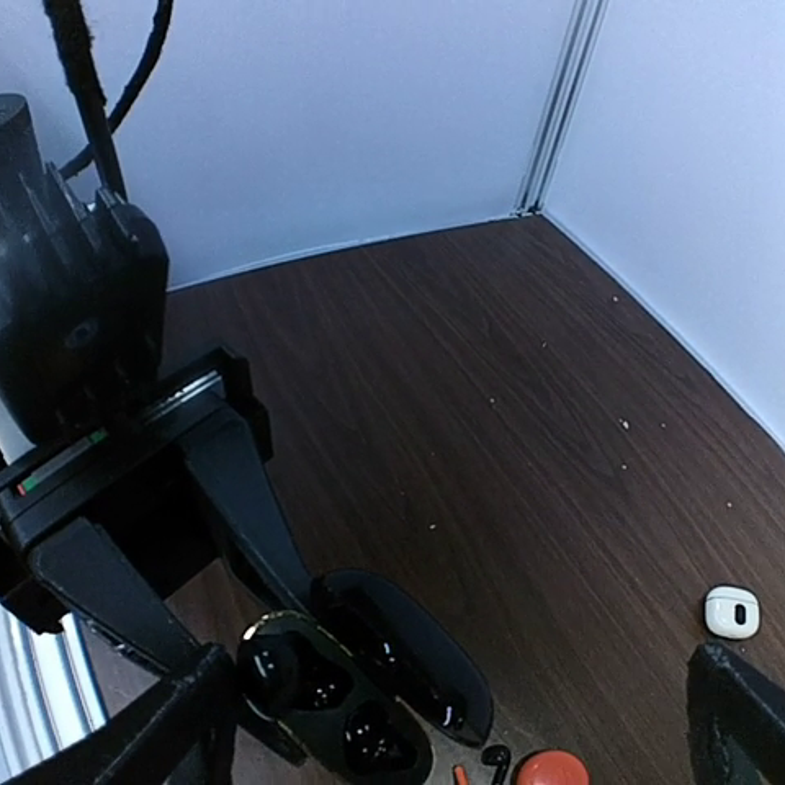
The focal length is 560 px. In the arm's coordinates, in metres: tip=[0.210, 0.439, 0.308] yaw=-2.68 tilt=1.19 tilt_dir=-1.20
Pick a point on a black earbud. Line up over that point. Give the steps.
Black earbud: pixel (497, 756)
Going straight down, the gripper lands at: (449, 702)
Gap right in the picture ≈ 0.081 m
Gap up in the picture ≈ 0.017 m (measured in the arm's xy plane; from this camera angle, the point appears below the landing spot)
Picture right, in the arm's axes = (cos(yaw), sin(yaw)) = (cos(-2.68), sin(-2.68)) = (-0.895, -0.445)
Picture up, in the arm's axes = (-sin(yaw), cos(yaw)) = (0.445, -0.895)
Move = gap right * picture right + gap up * picture up = 0.081 * (-0.895, -0.445) + 0.017 * (0.445, -0.895) = (-0.065, -0.051) m
Goal = tip + move = (0.210, 0.439) + (-0.065, -0.051) = (0.145, 0.388) m
Distance to move = sqrt((-0.065)^2 + (-0.051)^2) = 0.083 m
Lined up before moving (within 0.02 m)? 0.083 >= 0.02, so no
